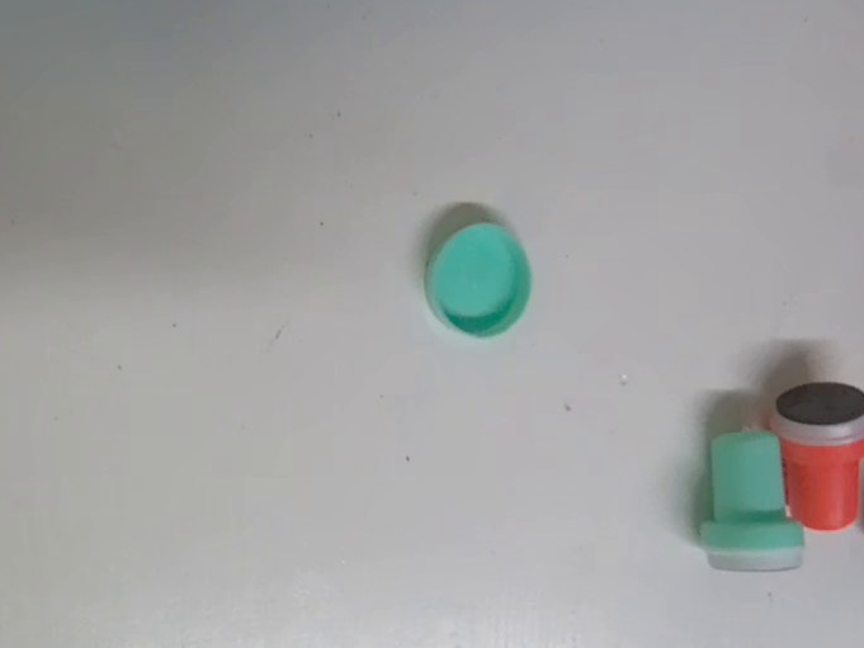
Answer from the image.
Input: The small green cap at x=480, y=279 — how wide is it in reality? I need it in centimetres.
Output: 2.7 centimetres
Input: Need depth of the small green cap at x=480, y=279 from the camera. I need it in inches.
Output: 8.6 inches
